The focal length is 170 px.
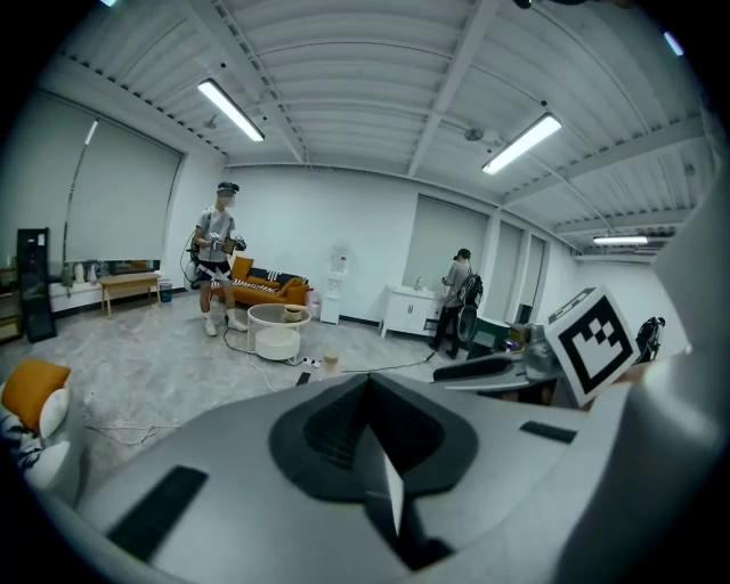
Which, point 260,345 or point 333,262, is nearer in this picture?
point 260,345

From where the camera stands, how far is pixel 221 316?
1.931 meters

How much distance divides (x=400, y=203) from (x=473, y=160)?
51.56 inches

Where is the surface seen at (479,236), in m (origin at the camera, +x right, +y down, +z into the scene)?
(2.138, -1.031, 2.856)

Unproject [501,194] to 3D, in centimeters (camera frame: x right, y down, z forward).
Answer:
(240.9, -173.4, 238.6)

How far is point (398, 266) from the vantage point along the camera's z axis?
9.337 feet

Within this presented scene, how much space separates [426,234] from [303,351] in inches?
102.51

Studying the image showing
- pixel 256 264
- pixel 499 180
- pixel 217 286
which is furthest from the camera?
pixel 256 264

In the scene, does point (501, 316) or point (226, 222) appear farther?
point (501, 316)

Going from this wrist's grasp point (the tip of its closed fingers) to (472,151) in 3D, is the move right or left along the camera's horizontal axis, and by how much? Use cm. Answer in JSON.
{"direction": "right", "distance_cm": 135.6}

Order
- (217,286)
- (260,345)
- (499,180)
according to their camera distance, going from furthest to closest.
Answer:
1. (217,286)
2. (499,180)
3. (260,345)

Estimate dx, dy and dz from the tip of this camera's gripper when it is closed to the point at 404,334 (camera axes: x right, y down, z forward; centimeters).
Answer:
(60.8, 68.4, 266.2)

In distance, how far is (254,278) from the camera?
263.5 cm

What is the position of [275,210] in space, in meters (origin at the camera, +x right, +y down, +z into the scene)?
(-1.623, -1.421, 2.665)

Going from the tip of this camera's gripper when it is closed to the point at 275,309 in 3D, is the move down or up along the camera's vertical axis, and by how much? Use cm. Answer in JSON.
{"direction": "down", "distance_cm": 13.3}

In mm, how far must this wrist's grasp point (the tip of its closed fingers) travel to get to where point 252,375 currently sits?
1537

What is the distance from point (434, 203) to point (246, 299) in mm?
3421

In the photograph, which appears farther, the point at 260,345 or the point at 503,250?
the point at 503,250

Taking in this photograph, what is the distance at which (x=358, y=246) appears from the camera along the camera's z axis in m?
2.780

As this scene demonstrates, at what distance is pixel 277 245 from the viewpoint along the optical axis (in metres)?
2.759

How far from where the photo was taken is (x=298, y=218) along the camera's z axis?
2.698m

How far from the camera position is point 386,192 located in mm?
2654

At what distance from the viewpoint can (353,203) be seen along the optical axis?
8.786ft

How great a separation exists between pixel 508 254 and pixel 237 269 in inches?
203.33

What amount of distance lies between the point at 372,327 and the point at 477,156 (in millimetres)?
3006

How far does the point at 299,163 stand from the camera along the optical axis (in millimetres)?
2423

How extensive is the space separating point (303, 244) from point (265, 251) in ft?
2.483
